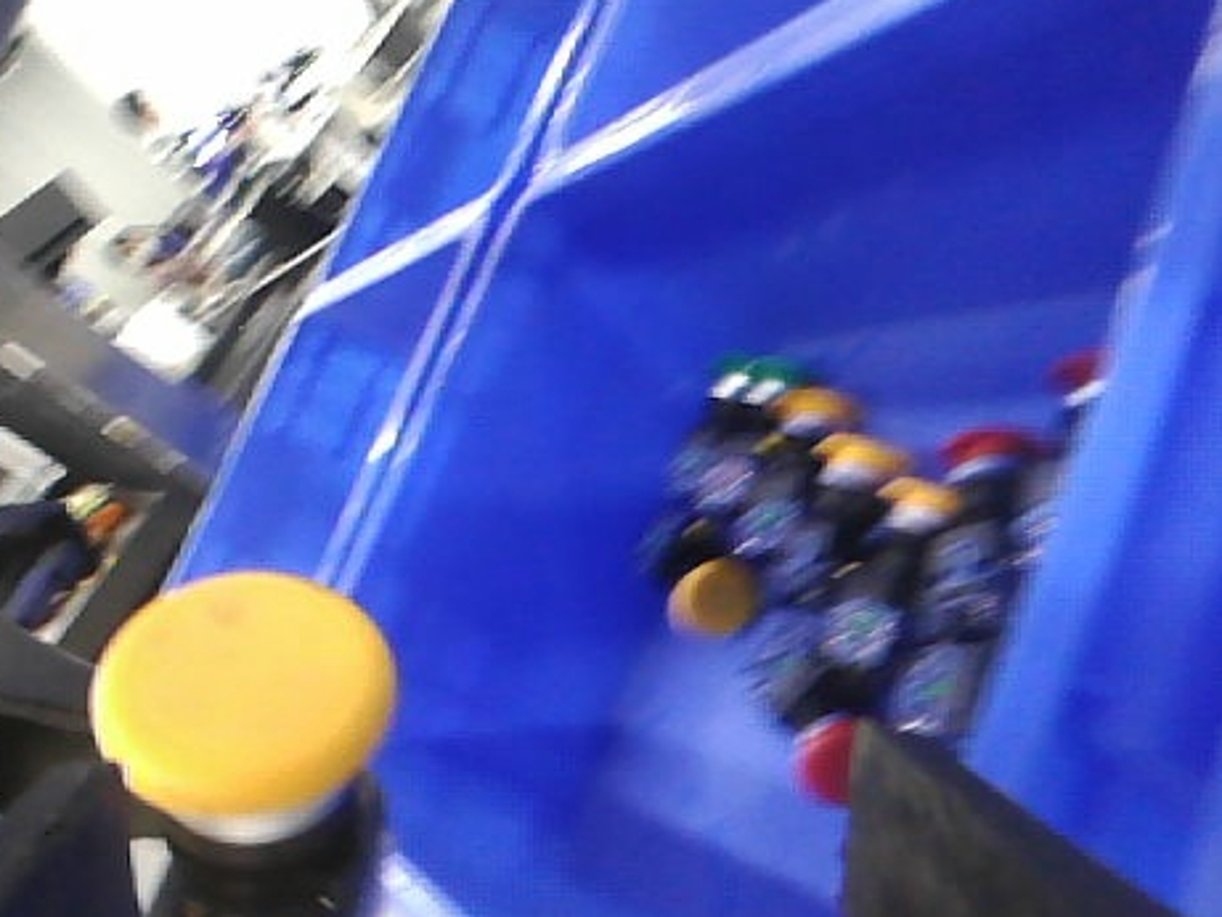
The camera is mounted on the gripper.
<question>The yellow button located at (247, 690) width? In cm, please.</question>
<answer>about 3.9 cm</answer>
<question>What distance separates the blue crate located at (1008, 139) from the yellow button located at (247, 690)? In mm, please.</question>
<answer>about 366 mm</answer>
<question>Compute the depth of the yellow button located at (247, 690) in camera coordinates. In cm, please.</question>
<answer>about 16.7 cm</answer>
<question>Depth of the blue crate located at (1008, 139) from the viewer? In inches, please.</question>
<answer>about 17.1 in</answer>
